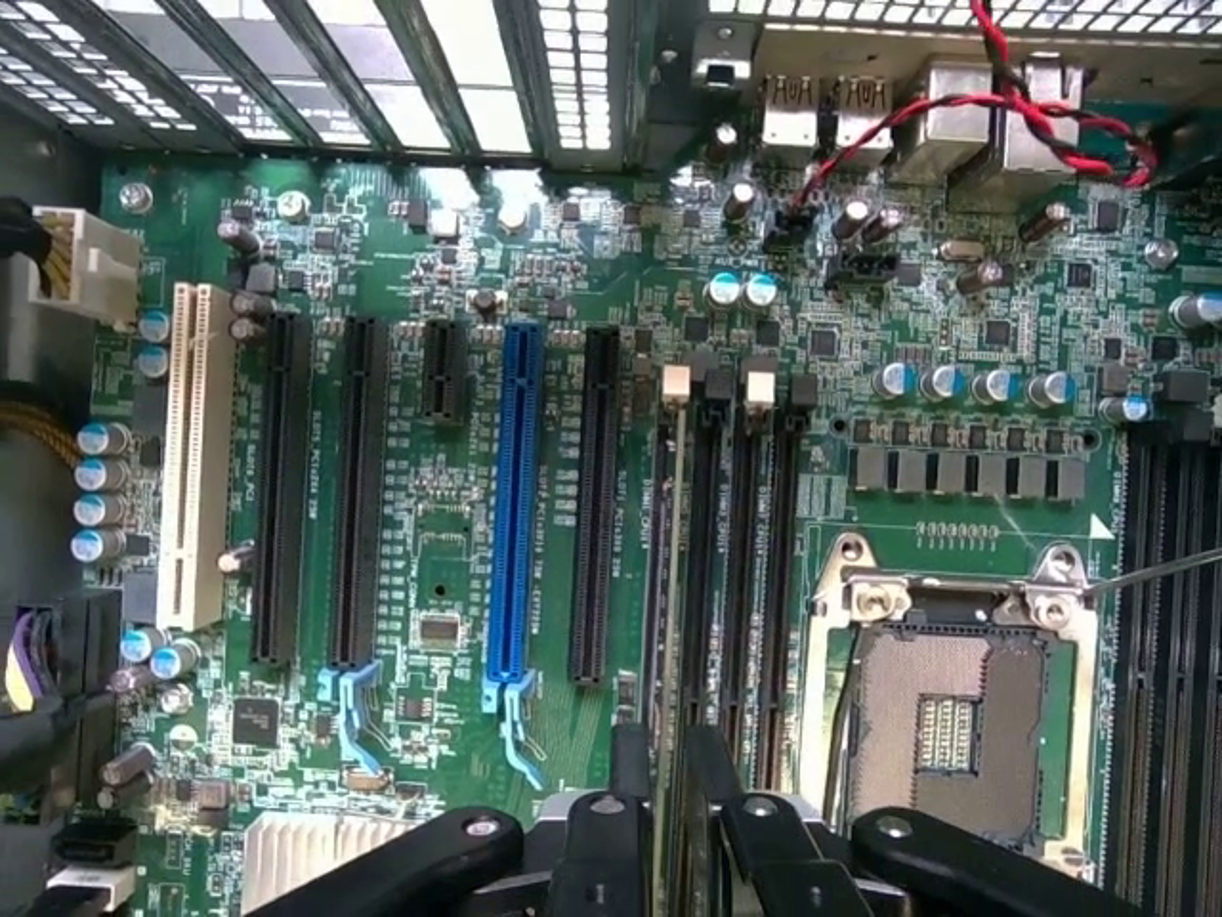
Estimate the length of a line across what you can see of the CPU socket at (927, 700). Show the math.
Real size ≈ 7.8 cm
Endpoints: (803, 693), (1095, 710)
Size in pixels = √((1095 - 803)² + (710 - 693)²) = 292 px
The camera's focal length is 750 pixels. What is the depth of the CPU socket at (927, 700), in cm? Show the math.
Distance from the camera = focal length · real size / size in pixels = 750 · 7.8 / 292 = 20.0 cm
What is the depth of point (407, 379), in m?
0.199
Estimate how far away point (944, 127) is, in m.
0.170
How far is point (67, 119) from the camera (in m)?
0.182
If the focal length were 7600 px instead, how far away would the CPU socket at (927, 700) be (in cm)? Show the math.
Distance from the camera = focal length · real size / size in pixels = 7600 · 7.8 / 292 = 203.0 cm
